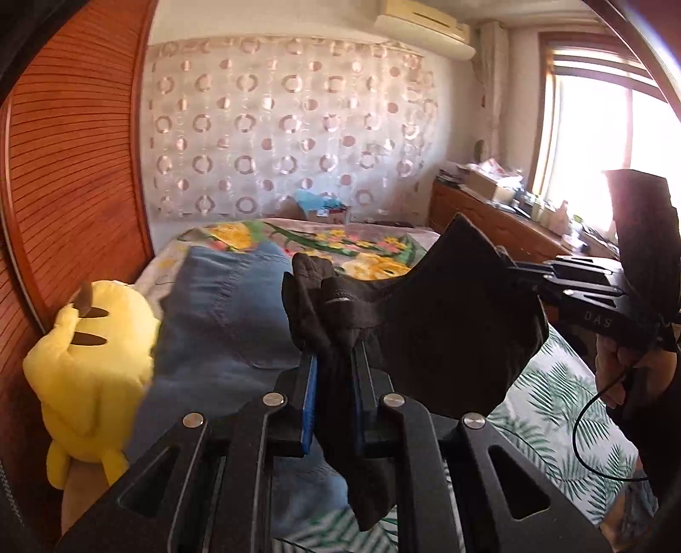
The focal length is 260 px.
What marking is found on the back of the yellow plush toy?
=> Brown stripes
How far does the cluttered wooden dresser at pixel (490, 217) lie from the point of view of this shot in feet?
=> 5.1
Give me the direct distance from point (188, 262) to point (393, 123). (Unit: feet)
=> 6.8
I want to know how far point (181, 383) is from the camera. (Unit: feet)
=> 0.5
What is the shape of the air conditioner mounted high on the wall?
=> The air conditioner has an elongated, roughly rectangular box shape.
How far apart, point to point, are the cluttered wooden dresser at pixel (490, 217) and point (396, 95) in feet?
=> 3.9
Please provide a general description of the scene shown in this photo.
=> The photo shows a bedroom in which a dark garment is held up by black gripper jaws above a bed, with blue fabric lying beside it. A yellow plush toy sits on the left near a reddish-brown slatted panel, while a person's hand holds a black device on the right. In the background are a decorated wall, an air conditioner, a cluttered wooden surface and a bright window.
